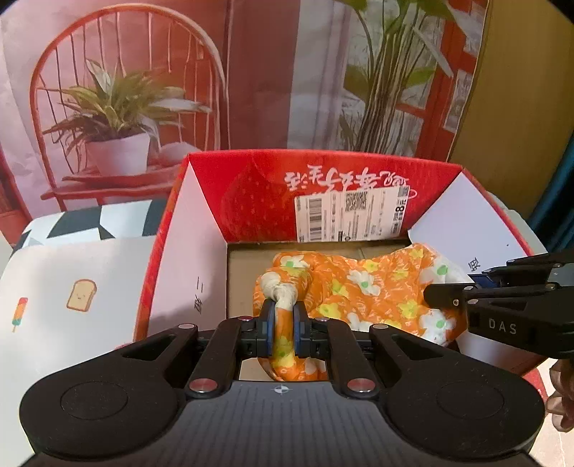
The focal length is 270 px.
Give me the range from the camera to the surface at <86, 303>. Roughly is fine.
approximately 24 cm
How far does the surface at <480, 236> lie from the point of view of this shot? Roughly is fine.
approximately 21 cm
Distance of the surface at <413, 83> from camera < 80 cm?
yes
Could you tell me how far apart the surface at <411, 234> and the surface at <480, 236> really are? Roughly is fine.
approximately 10 cm
